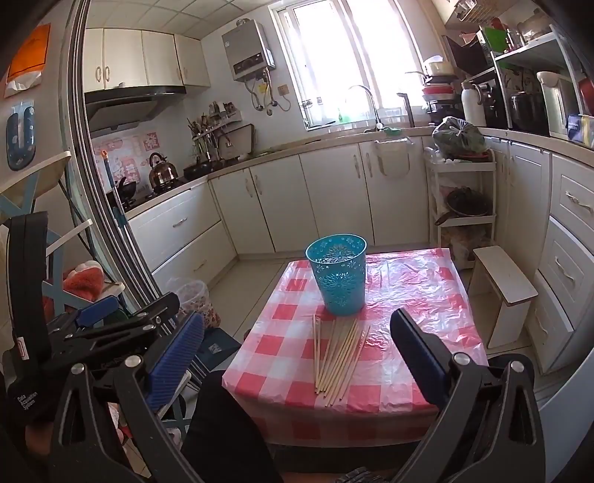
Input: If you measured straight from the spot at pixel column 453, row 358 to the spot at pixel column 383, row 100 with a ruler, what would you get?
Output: 6.4 feet
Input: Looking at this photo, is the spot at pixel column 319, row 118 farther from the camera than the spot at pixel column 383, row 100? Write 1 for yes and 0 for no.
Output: 1
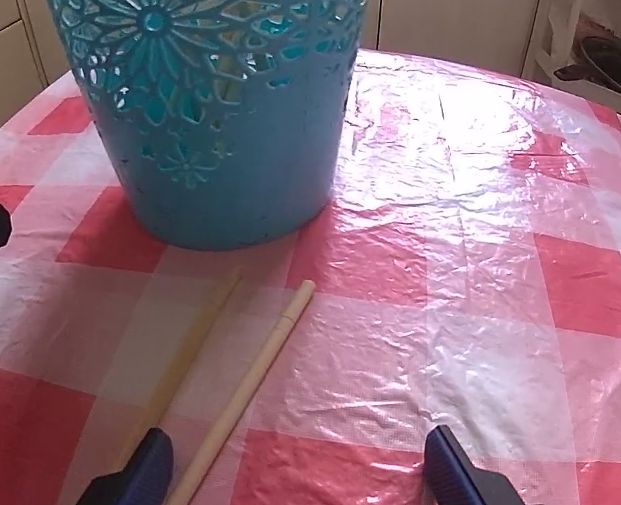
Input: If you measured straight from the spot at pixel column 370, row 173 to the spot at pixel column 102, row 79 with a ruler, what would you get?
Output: 0.5 feet
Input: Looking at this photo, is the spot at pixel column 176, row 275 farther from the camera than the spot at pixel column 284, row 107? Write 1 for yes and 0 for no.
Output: 1
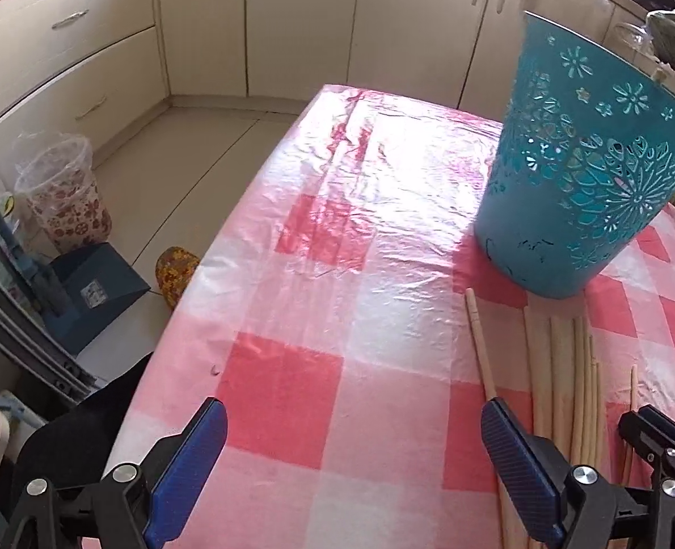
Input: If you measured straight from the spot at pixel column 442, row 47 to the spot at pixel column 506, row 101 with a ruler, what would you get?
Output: 0.9 feet
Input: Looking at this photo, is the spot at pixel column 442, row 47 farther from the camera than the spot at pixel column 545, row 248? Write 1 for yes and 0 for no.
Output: 1
